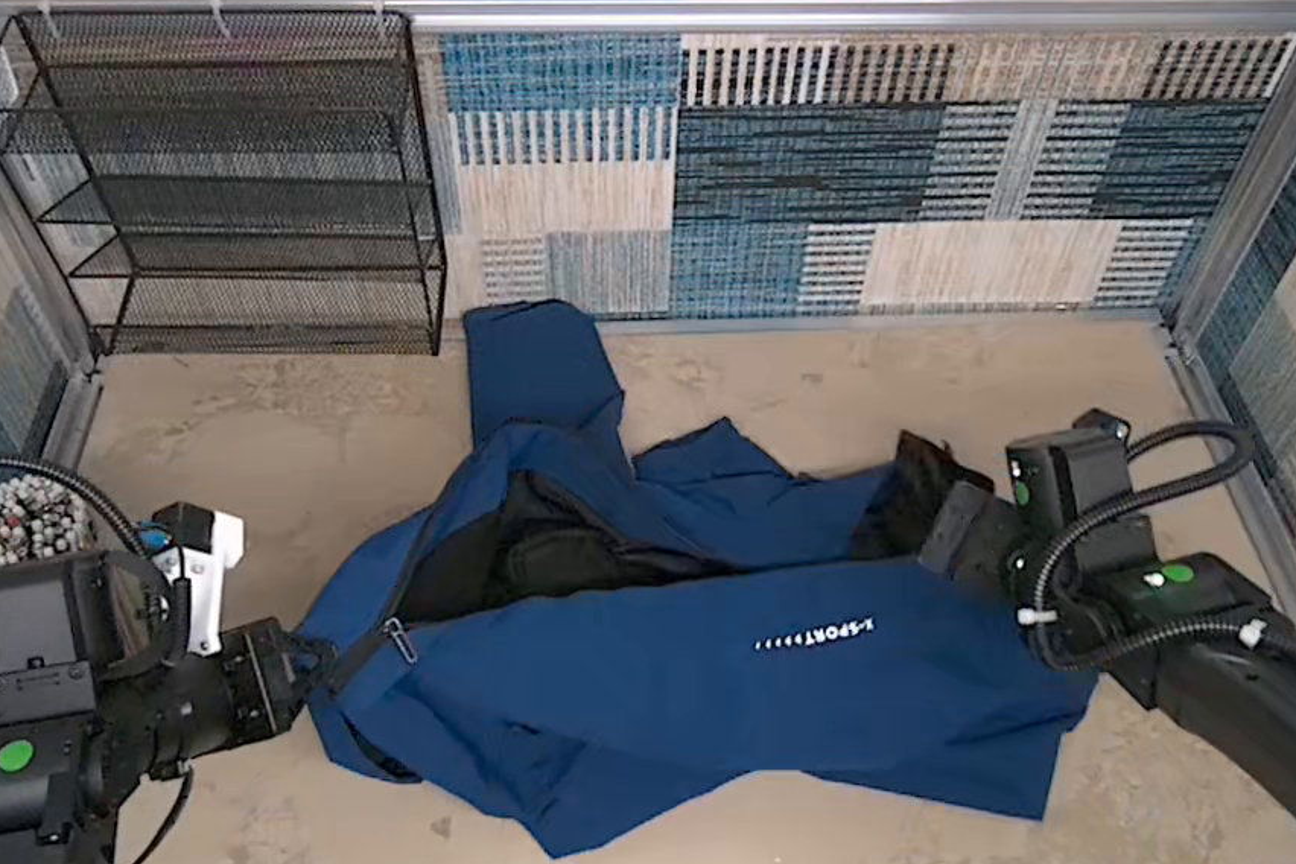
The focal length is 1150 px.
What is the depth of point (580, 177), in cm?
112.2
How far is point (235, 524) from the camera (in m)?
0.706
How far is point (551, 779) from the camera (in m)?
0.869
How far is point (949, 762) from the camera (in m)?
0.884
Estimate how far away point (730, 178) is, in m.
1.132
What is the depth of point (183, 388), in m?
1.192
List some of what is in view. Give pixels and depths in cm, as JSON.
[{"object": "black wire mesh shelf", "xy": [204, 181], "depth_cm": 111.9}]
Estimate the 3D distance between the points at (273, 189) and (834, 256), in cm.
57.4
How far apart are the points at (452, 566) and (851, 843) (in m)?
0.371
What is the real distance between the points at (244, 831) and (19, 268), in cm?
61.2
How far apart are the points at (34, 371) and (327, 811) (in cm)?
58.0
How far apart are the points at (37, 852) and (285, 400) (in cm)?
72.4
